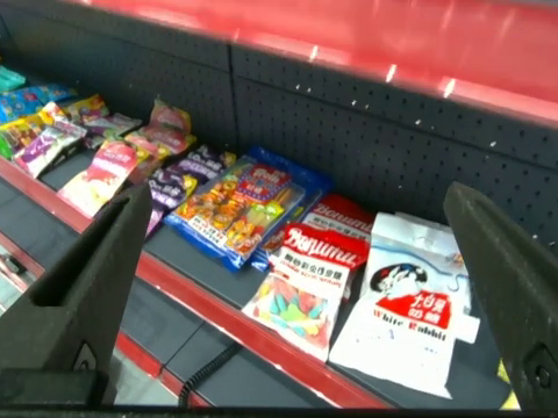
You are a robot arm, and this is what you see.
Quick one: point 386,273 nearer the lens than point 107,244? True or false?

false

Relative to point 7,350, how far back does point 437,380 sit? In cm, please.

38.2 centimetres

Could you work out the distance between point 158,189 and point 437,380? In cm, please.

51.8 centimetres

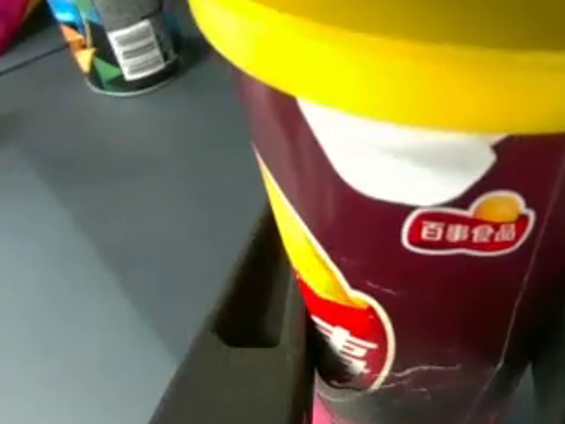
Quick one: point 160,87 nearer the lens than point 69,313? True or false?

false

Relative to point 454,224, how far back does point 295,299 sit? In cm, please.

2.8 centimetres

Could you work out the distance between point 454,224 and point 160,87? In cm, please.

36.5 centimetres

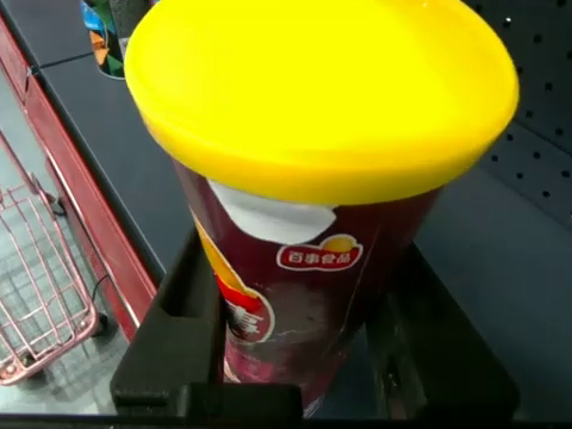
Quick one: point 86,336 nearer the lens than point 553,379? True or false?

false

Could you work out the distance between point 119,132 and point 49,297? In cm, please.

100.8 centimetres

